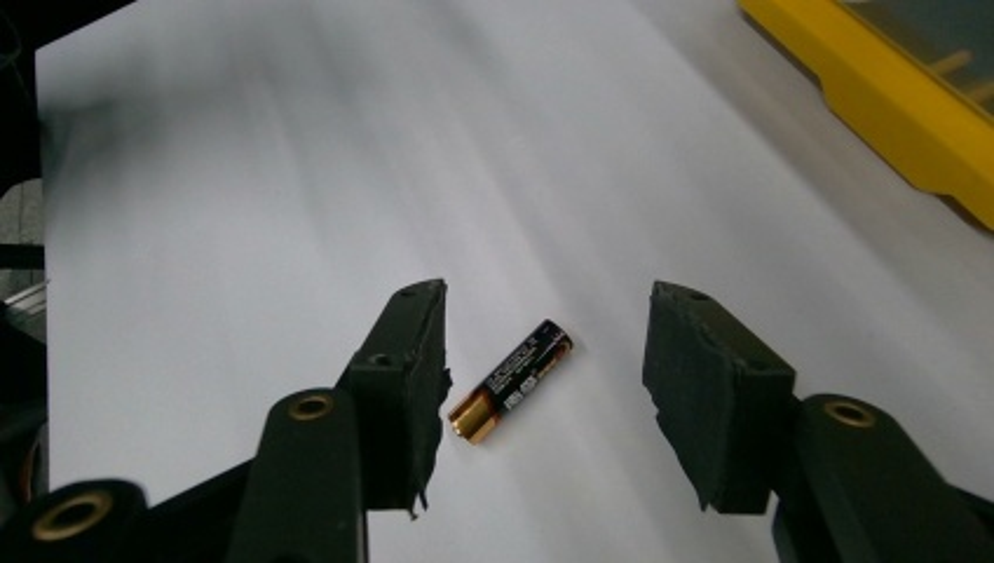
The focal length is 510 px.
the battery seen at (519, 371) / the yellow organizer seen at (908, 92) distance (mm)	163
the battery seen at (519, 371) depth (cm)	17.1
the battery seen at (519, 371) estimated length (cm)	5.0
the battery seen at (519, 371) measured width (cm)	1.3
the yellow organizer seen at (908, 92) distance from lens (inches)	6.8
